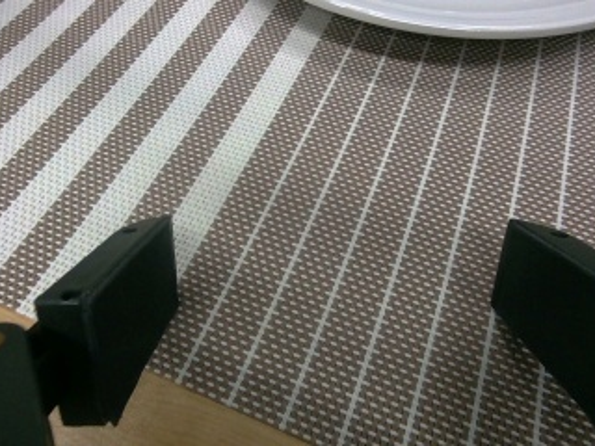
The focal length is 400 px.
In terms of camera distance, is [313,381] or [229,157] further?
[229,157]

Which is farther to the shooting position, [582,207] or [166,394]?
[582,207]

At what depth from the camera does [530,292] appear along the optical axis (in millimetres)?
79

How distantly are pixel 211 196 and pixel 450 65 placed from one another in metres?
0.095

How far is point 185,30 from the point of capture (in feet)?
0.492

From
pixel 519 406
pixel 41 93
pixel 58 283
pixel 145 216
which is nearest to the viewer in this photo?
pixel 58 283

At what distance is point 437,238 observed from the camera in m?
0.109

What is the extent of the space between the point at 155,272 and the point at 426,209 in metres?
0.074

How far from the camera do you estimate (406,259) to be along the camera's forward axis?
4.18 inches

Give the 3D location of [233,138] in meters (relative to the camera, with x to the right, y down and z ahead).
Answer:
(-0.020, -0.026, 0.125)

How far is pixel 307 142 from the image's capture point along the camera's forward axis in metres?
0.124

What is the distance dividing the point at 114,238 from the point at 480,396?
85 mm

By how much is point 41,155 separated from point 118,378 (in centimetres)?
8.8

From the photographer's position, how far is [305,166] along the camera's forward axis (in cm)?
12.0

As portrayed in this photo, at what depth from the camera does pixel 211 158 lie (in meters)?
0.121

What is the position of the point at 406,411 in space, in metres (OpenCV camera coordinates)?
(0.024, 0.042, 0.089)

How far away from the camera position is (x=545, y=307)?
75 mm

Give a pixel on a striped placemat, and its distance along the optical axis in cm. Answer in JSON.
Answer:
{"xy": [348, 186], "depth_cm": 11.7}

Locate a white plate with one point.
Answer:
(476, 12)
